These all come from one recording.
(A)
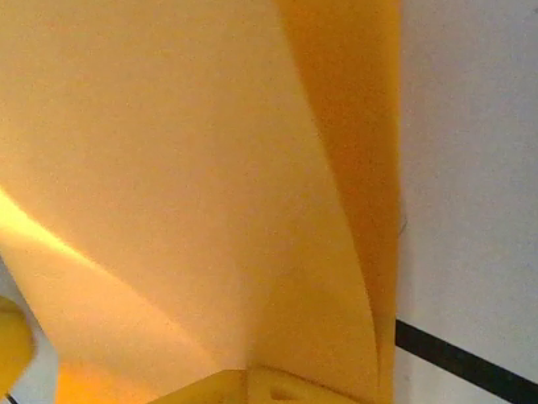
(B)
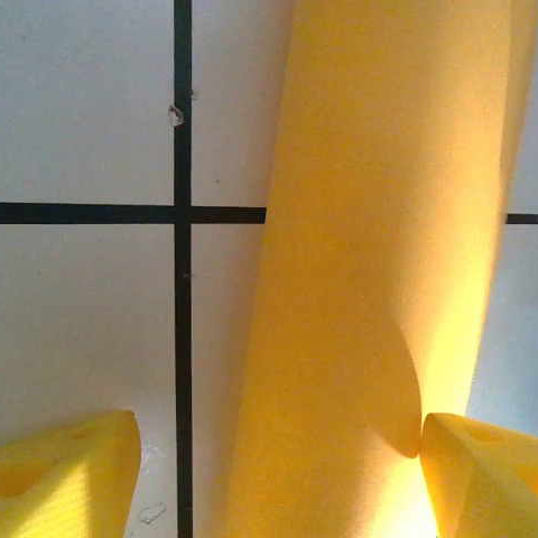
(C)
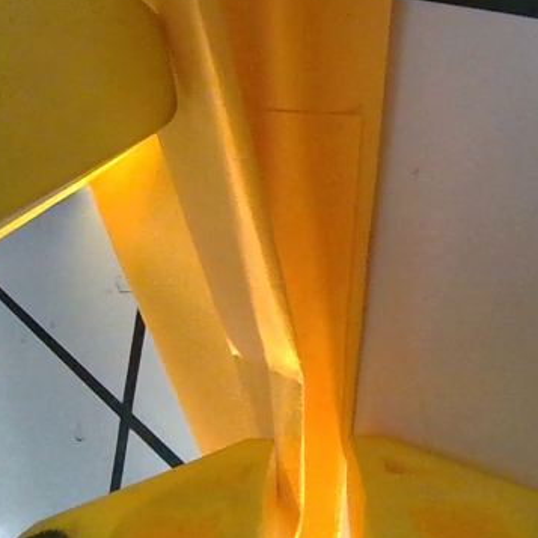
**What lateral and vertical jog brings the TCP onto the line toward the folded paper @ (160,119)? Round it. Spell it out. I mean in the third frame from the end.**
Left one inch, then up two inches

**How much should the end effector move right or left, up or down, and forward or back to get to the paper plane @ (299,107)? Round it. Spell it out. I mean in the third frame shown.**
Left zero inches, then up two inches, then forward one inch

